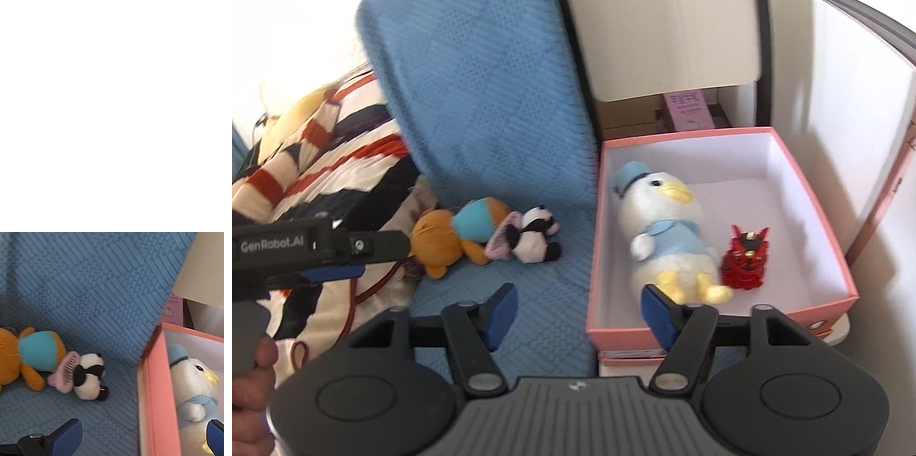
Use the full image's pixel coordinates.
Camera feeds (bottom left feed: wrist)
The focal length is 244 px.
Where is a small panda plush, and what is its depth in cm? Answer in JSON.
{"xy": [90, 380], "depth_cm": 48.5}
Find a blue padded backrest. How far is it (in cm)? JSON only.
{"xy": [93, 261], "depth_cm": 42.0}
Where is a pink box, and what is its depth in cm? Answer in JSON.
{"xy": [159, 389], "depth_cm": 49.8}
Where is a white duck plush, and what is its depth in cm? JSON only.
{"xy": [193, 386], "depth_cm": 49.1}
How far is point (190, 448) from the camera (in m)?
0.446
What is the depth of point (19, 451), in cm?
8.6
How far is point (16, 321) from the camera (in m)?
0.508
